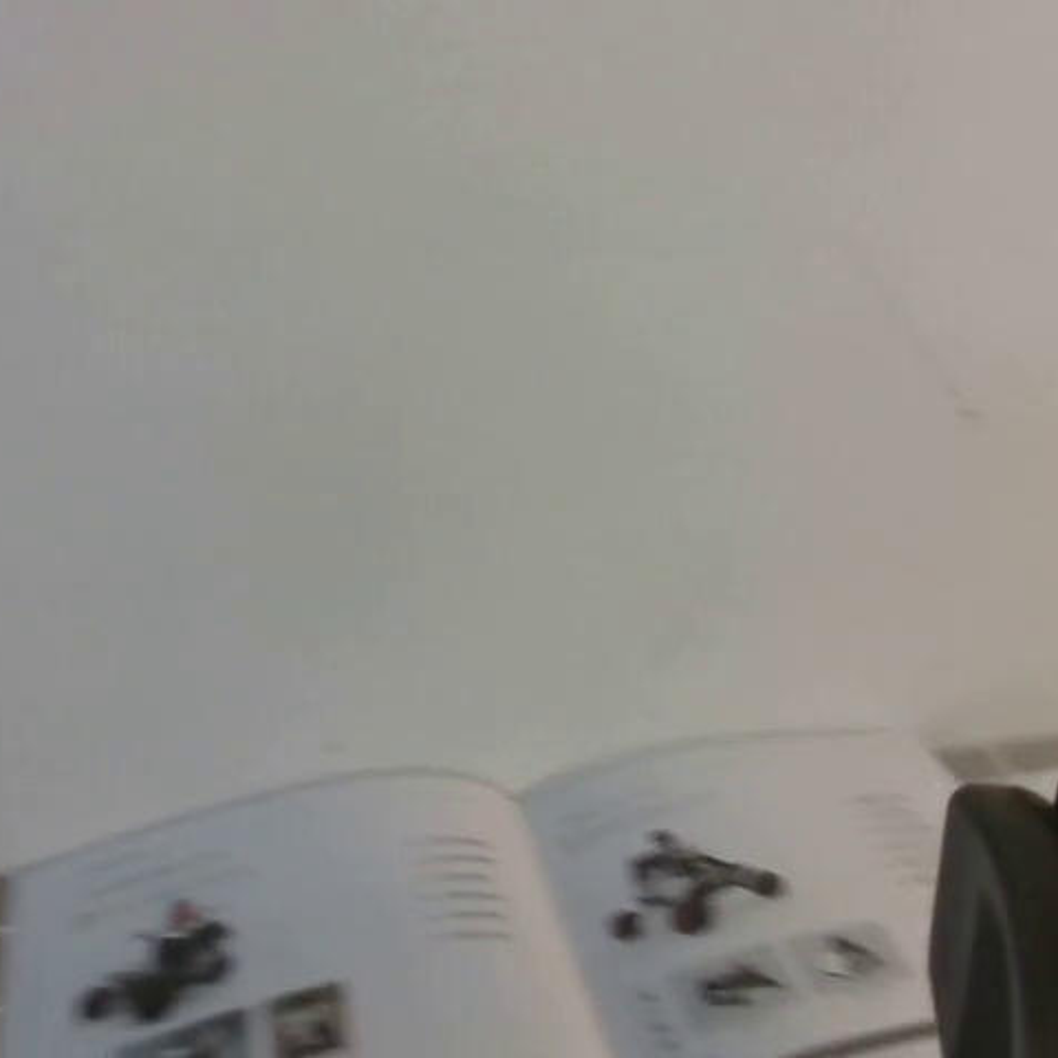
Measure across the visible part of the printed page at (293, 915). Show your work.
True span ≈ 21.5 cm
Edges: (16, 915), (554, 915)
Span in the image = 554 - 16 = 538 px
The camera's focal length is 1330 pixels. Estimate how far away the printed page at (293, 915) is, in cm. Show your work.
Depth = focal length × true span / span in the image = 1330 × 21.5 / 538 = 53.2 cm
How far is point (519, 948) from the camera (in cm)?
53.2
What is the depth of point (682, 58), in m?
0.43
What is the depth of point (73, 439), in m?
0.45
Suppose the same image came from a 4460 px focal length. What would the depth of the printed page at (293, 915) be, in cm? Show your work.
Depth = focal length × true span / span in the image = 4460 × 21.5 / 538 = 178.2 cm
